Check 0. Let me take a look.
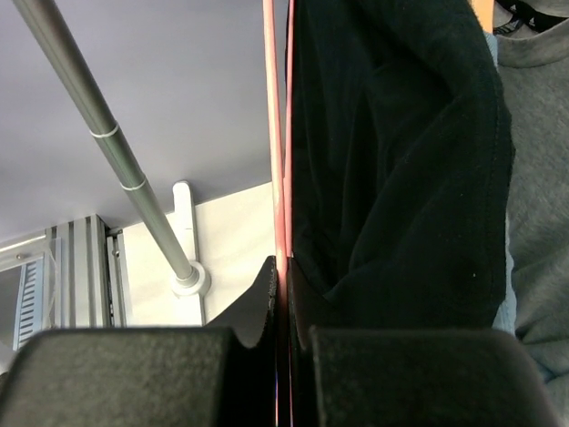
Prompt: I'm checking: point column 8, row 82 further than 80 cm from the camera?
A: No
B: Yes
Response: A: No

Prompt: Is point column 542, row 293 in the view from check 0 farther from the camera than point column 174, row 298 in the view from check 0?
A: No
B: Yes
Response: A: No

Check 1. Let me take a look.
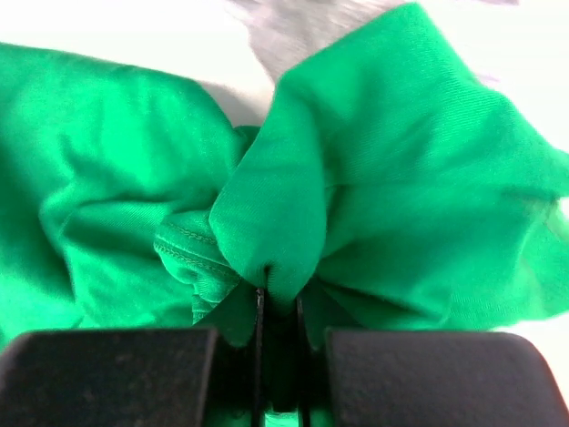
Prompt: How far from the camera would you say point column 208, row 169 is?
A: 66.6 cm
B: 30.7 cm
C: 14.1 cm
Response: C: 14.1 cm

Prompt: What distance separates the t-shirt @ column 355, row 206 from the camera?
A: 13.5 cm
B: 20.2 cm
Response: A: 13.5 cm

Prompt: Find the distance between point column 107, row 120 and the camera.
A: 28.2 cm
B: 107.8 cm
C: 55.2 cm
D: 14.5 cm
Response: D: 14.5 cm

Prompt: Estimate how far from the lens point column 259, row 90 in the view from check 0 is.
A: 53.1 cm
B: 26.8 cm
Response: A: 53.1 cm

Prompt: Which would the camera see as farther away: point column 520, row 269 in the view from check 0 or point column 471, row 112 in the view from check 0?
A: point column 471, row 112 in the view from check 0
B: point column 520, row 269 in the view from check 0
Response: B: point column 520, row 269 in the view from check 0

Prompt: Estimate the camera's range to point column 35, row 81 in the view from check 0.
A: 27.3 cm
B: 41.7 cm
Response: B: 41.7 cm

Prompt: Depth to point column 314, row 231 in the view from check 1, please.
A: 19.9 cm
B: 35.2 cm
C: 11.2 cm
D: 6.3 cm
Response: C: 11.2 cm

